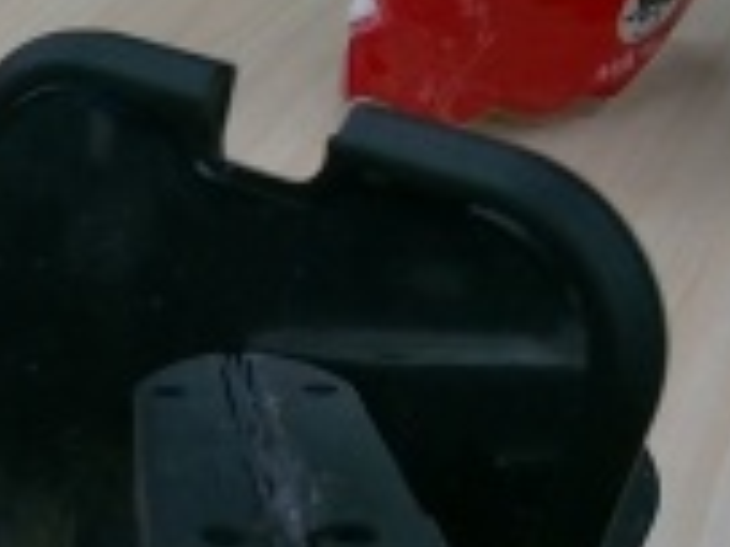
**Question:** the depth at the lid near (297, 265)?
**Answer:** 11.6cm, roughly.

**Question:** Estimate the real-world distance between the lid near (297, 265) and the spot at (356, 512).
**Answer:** About 3.8cm, straight-line.

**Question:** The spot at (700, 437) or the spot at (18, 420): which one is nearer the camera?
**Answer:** Closer: the spot at (18, 420)

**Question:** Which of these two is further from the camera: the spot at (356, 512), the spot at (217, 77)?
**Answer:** I'd go with the spot at (217, 77).

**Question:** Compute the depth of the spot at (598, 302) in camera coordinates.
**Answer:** It's about 10.3cm away.

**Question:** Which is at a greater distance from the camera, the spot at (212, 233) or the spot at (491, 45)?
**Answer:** The more distant is the spot at (491, 45).

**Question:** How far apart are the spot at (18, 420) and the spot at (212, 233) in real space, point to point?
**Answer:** 4.1cm

